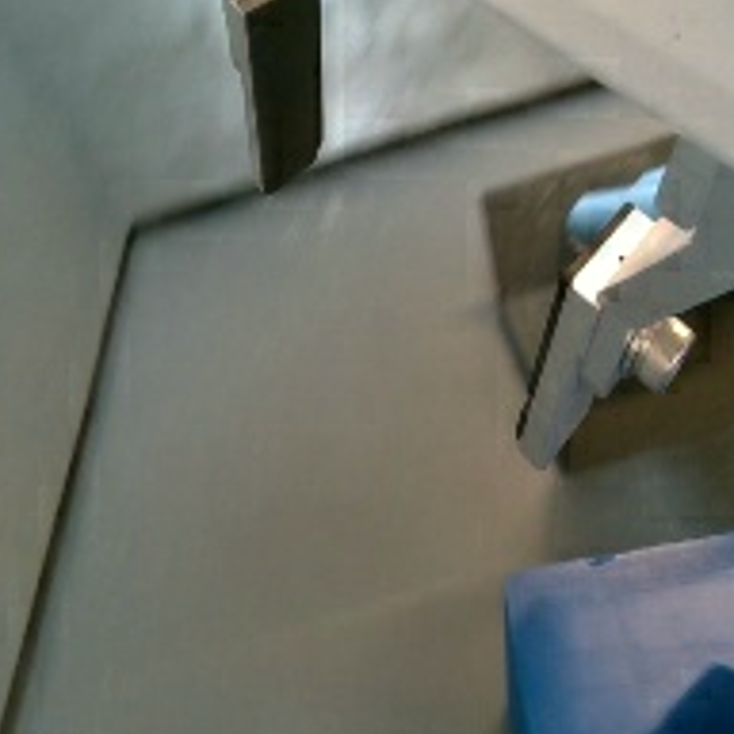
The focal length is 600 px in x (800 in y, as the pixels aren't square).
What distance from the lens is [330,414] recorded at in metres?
0.27

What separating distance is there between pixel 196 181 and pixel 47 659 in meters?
0.25

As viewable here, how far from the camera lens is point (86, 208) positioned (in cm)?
37.2

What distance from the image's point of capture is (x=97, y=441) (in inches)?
11.29

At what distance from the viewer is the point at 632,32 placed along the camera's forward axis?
0.07 m

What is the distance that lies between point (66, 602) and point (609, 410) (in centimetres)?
21.5

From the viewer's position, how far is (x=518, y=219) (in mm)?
280

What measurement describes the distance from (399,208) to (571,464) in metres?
0.18

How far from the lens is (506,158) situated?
0.37 m

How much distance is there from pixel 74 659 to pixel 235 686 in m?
0.07

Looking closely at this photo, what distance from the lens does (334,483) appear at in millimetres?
244

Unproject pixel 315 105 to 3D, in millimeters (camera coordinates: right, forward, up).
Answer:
(-14, 169, 55)

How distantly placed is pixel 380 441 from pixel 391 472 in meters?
0.01

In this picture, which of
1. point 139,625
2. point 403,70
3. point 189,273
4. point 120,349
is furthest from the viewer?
point 403,70

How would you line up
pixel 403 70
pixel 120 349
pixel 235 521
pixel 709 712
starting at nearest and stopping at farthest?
pixel 709 712, pixel 235 521, pixel 120 349, pixel 403 70

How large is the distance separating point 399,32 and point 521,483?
0.26 meters

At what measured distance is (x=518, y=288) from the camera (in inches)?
11.03

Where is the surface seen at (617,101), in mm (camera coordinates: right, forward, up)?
(160, 388, 128)

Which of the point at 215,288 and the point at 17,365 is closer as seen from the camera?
the point at 17,365

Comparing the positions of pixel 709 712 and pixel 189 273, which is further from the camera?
pixel 189 273

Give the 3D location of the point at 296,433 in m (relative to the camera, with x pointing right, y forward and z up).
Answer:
(-0.031, 0.265, -0.022)

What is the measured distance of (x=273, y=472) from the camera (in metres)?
0.26

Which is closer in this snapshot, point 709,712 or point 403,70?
point 709,712
